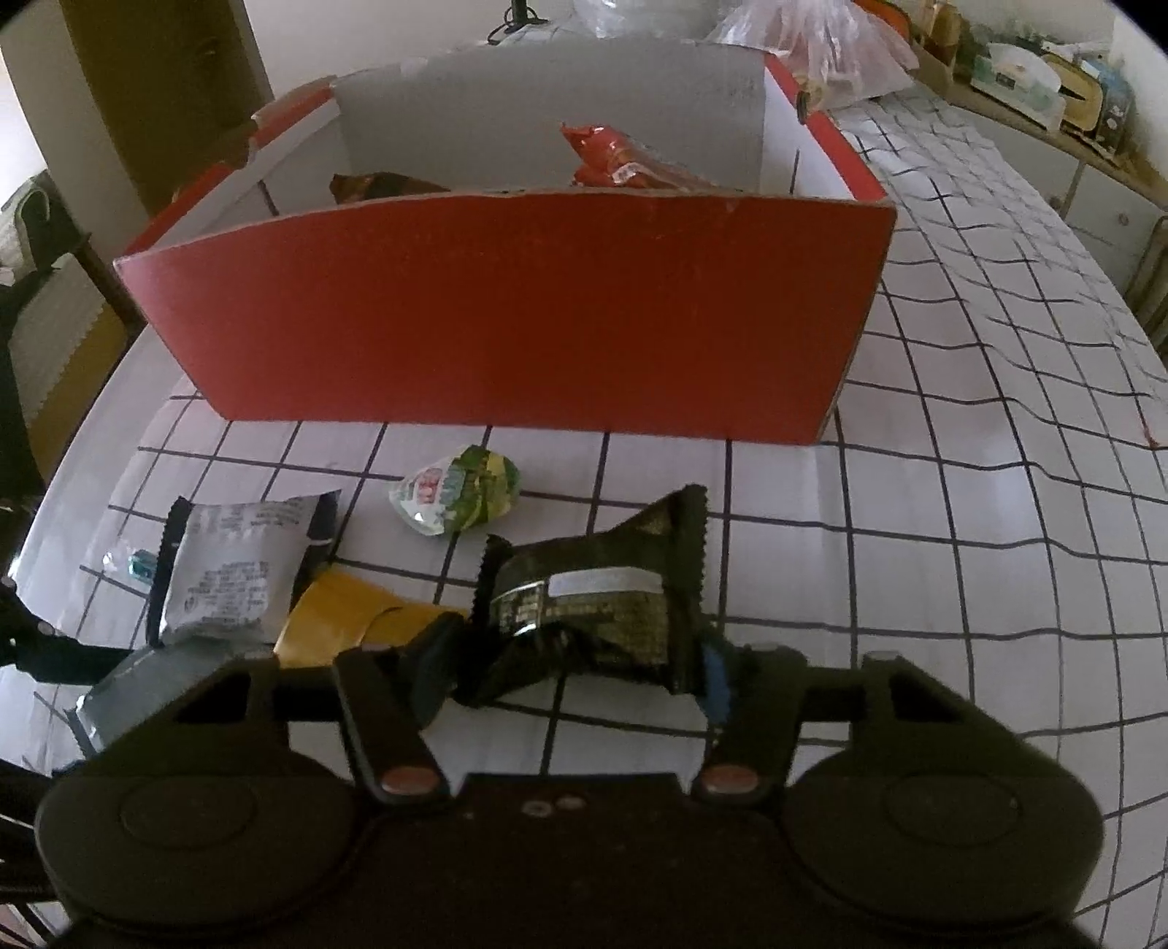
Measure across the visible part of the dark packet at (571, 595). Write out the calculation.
Actual size ≈ 5.9 cm
Edge pixels: (474, 601), (701, 588)
Size in the image = √((701 − 474)² + (601 − 588)²) = 227 px
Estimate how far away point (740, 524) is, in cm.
18.4
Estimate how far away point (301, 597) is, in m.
0.16
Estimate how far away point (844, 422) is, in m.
0.20
